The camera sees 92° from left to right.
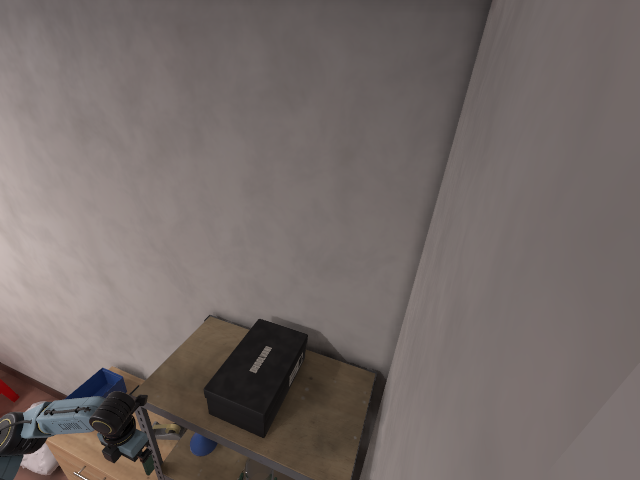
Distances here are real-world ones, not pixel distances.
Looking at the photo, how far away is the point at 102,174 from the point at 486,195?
136.5 cm

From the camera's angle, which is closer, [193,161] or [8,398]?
[193,161]

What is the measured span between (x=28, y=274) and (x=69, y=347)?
550 mm

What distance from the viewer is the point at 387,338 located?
104.9 centimetres

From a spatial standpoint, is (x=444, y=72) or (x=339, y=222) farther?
(x=339, y=222)

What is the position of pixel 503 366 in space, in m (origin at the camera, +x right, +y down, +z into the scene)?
(0.078, 0.054, 0.131)

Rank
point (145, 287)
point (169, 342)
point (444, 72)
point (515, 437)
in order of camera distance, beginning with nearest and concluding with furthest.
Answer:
point (515, 437)
point (444, 72)
point (145, 287)
point (169, 342)

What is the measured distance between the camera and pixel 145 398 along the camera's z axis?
82.9 centimetres

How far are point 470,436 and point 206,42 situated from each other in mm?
995

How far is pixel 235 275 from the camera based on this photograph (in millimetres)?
1170

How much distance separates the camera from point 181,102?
3.045ft

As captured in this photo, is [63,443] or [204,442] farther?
[63,443]

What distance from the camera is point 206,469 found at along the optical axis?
1209 mm

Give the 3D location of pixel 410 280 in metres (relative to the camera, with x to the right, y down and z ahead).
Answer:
(0.272, 0.122, 0.923)

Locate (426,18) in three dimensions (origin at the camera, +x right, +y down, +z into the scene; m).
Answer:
(0.223, -0.465, 0.644)

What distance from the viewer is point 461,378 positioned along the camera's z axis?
18.9cm

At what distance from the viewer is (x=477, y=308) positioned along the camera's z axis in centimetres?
19.1

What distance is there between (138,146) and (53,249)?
3.032 ft

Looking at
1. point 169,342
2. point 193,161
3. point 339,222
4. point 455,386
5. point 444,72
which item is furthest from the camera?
point 169,342

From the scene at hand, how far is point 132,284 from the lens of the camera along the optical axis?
142.8cm

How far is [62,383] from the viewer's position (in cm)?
229.3

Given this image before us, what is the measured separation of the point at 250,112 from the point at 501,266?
84.8cm

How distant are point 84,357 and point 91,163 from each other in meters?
1.448
